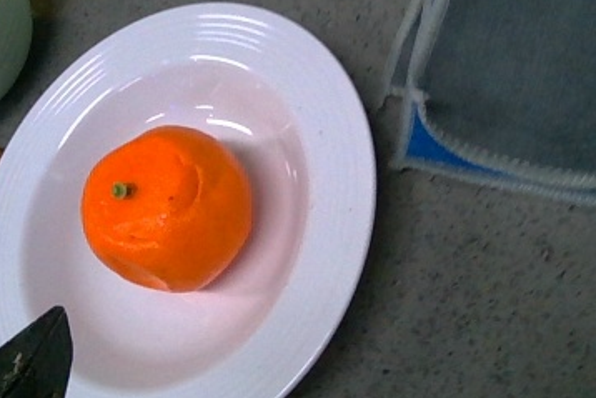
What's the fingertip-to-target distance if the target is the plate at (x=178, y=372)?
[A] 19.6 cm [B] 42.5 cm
A
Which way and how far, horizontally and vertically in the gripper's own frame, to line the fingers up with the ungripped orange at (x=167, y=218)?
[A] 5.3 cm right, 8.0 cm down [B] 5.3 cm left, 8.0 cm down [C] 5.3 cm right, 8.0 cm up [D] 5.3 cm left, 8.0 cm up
B
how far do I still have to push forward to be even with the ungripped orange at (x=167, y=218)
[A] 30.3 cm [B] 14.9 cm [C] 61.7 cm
B
